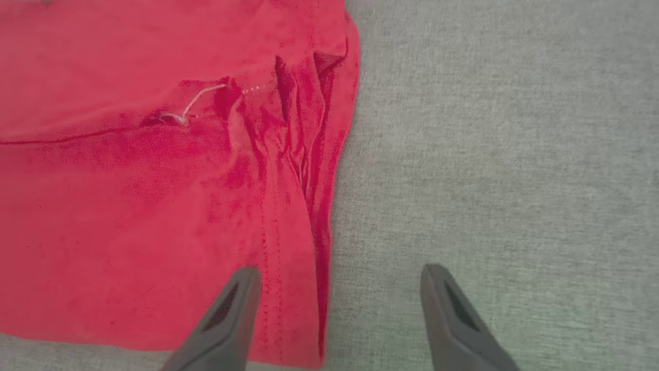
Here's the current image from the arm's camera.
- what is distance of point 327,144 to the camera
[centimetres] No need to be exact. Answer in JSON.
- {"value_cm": 17}
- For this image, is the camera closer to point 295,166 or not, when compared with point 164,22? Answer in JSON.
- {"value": true}
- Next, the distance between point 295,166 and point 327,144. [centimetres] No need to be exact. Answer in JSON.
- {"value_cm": 2}
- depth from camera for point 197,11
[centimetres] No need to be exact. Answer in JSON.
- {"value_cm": 23}
